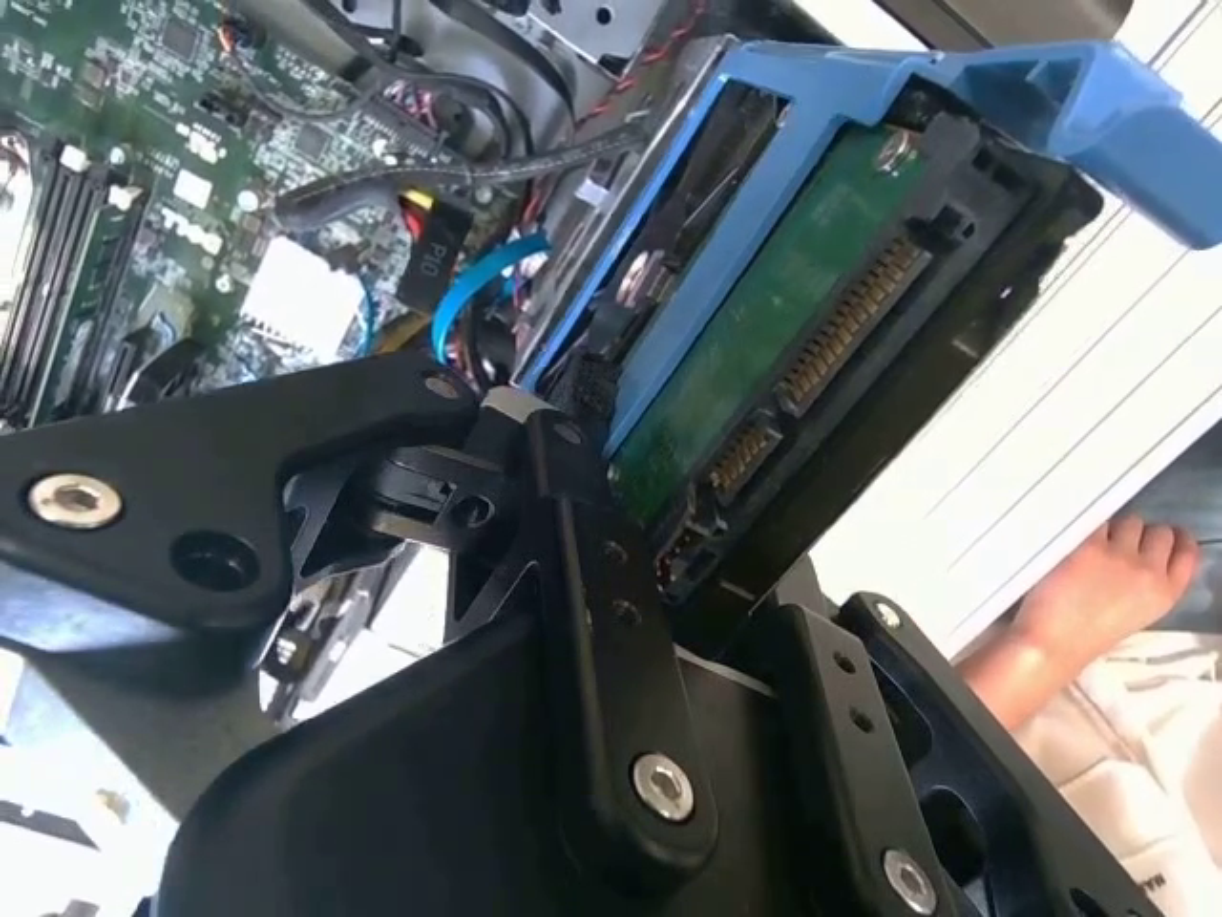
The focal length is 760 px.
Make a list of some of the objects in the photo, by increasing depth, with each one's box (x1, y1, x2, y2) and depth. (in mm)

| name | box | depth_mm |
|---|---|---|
| blue cable | [432, 233, 550, 363] | 249 |
| black cable | [460, 302, 495, 395] | 291 |
| green motherboard | [0, 0, 411, 388] | 305 |
| black cable | [229, 50, 384, 124] | 305 |
| black cable | [479, 103, 531, 159] | 313 |

